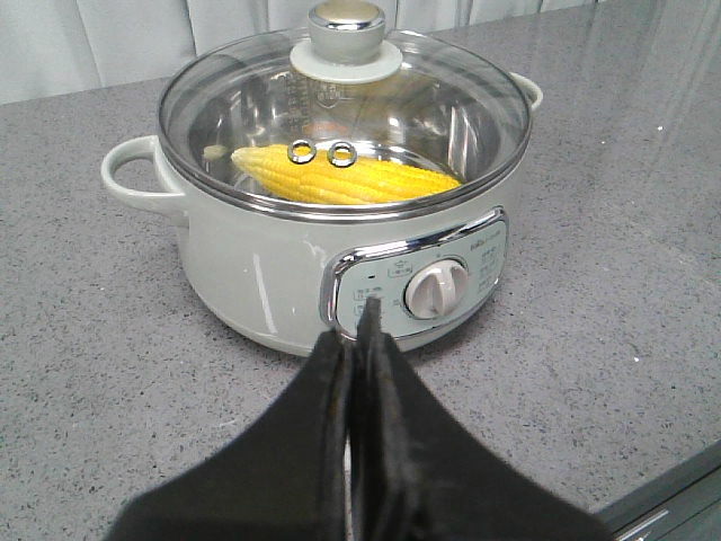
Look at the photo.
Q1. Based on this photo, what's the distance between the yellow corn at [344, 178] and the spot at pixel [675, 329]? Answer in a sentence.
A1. distance from the yellow corn at [344, 178] to the spot at pixel [675, 329] is roughly 260 millimeters

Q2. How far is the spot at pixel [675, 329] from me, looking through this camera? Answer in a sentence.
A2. Seen from the camera, the spot at pixel [675, 329] lies at a depth of 399 millimeters.

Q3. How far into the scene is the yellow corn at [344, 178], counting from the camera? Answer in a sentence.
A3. The depth of the yellow corn at [344, 178] is 376 millimeters.

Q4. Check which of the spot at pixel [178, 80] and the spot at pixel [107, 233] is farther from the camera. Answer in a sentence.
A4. Comparing the spot at pixel [178, 80] with the spot at pixel [107, 233], the object at greater depth is the spot at pixel [107, 233].

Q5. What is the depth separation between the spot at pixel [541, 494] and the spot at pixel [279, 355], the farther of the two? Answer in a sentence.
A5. The depth gap between the spot at pixel [541, 494] and the farther spot at pixel [279, 355] is 316 millimeters.

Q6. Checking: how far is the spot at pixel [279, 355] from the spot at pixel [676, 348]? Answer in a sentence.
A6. A string stretched from the spot at pixel [279, 355] to the spot at pixel [676, 348] would measure 274 millimeters.

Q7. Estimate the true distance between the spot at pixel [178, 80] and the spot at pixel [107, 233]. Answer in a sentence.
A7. The distance separating the spot at pixel [178, 80] and the spot at pixel [107, 233] is roughly 166 millimeters.

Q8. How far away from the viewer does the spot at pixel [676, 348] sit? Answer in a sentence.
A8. The depth of the spot at pixel [676, 348] is 386 millimeters.

